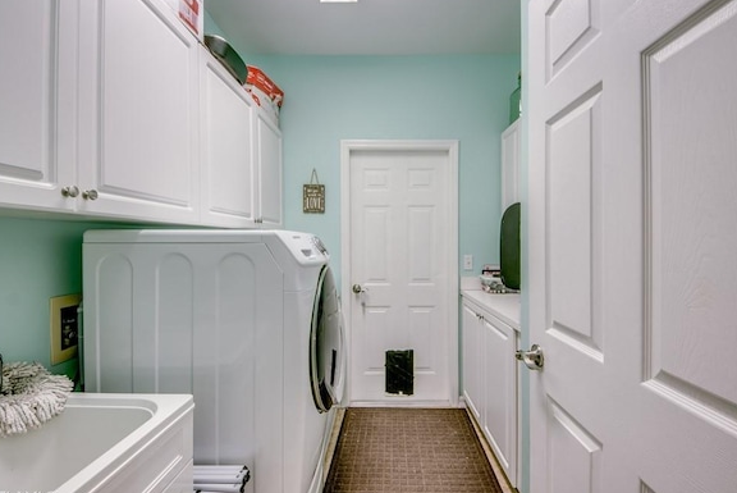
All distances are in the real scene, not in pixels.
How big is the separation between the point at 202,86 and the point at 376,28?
1.34 metres

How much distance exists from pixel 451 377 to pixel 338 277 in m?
1.18

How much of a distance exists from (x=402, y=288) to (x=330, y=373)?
1254 millimetres

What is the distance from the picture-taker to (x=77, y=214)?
0.90 meters

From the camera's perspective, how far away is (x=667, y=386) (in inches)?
21.0

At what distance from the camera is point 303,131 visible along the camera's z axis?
8.48 feet

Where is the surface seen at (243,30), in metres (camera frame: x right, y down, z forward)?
(-0.85, -1.48, 2.24)

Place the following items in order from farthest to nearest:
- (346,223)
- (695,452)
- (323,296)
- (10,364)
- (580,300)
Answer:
(346,223), (323,296), (10,364), (580,300), (695,452)

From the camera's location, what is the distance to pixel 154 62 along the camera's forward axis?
44.0 inches

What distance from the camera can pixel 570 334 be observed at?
823 millimetres

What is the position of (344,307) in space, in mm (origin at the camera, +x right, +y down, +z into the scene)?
(-183, 479, 2587)

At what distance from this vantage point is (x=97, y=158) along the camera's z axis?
913 millimetres

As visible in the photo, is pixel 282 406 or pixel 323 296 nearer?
pixel 282 406

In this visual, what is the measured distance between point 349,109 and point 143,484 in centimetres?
244

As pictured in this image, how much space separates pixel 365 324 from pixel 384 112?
170 centimetres

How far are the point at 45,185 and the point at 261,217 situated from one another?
138 cm

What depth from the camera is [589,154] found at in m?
0.72

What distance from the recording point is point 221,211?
5.42 feet

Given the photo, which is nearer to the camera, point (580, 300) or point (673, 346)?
point (673, 346)

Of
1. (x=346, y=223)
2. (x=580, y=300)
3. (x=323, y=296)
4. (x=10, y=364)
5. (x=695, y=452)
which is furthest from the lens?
(x=346, y=223)

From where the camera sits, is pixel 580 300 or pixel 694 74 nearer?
pixel 694 74

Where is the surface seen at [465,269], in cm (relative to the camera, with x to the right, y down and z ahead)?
(77, 18, 258)

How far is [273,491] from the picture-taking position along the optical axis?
116 cm
